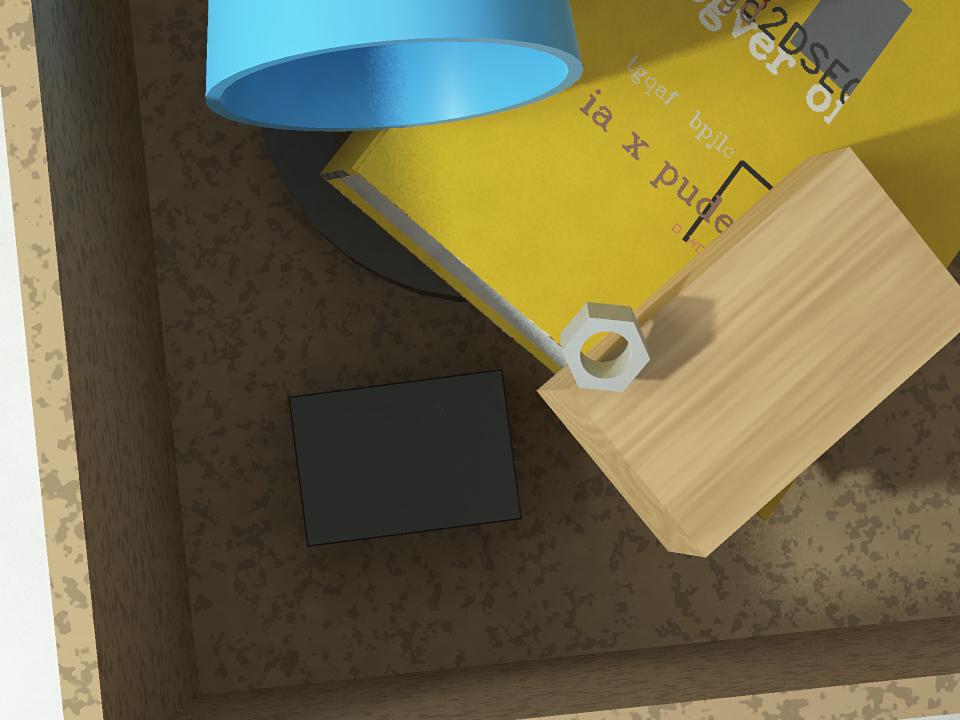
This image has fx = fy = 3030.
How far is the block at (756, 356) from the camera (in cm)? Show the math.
Actual size: about 8.5 cm
Edges: (612, 481), (910, 224)
Apparent size = sqrt((910 - 612)^2 + (481 - 224)^2) = 394 px
Distance from the camera = focal length * actual size / apparent size = 3030 * 8.5 / 394 = 65.4 cm
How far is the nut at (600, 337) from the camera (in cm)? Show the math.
Actual size: about 2.0 cm
Edges: (586, 304), (623, 390)
Apparent size = sqrt((623 - 586)^2 + (390 - 304)^2) = 94 px
Distance from the camera = focal length * actual size / apparent size = 3030 * 2.0 / 94 = 64.5 cm
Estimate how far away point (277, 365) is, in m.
0.735
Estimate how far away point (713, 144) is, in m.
0.671
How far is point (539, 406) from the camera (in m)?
0.734
